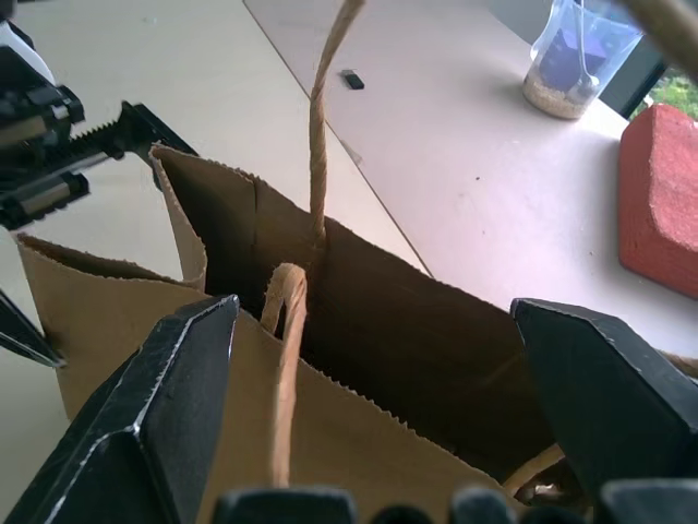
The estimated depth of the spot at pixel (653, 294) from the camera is 33.3 cm.
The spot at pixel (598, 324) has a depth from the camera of 7.6 cm.
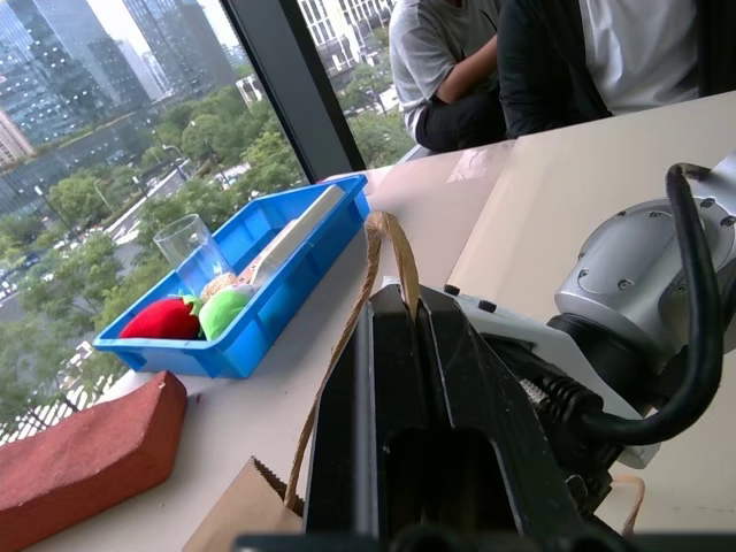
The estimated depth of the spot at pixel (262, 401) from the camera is 42.2 cm.
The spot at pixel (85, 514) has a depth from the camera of 38.7 cm.
